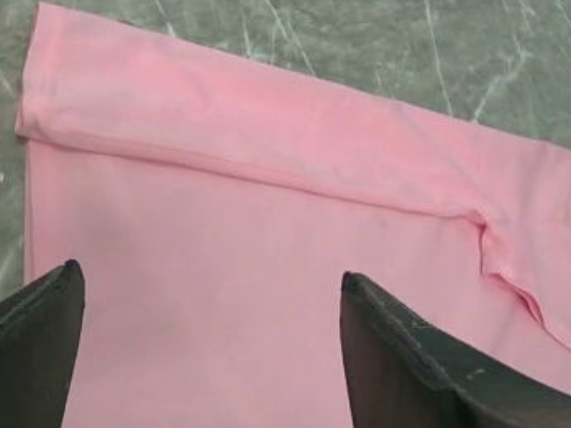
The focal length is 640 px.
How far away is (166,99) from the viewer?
42.2 cm

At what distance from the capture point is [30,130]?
1.190ft

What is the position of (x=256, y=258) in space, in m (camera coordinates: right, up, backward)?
(-0.019, -0.029, -0.424)

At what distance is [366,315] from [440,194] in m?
0.42

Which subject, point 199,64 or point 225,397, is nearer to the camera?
point 225,397

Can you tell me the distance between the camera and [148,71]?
42.1cm

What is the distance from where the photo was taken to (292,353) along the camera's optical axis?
0.41m

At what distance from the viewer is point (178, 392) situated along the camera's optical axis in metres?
0.37

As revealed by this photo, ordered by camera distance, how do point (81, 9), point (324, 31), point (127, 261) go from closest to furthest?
point (127, 261) → point (81, 9) → point (324, 31)

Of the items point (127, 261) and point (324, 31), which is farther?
point (324, 31)

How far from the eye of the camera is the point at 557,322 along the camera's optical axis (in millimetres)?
549

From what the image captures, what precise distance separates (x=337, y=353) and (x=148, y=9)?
27.5 cm

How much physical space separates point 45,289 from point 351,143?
394 millimetres

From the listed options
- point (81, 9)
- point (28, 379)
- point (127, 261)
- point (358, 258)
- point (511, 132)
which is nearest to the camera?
point (28, 379)

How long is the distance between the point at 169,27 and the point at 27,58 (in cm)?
11.9

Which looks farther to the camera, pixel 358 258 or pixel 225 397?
pixel 358 258

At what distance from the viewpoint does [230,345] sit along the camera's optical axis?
15.49 inches

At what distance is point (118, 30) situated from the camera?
418mm

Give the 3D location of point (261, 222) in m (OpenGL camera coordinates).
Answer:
(-0.017, -0.006, -0.435)

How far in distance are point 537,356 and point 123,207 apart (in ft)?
1.14

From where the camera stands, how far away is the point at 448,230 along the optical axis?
521 mm

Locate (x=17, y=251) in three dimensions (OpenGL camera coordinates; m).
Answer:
(-0.150, -0.021, -0.349)

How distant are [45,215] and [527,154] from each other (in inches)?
17.36
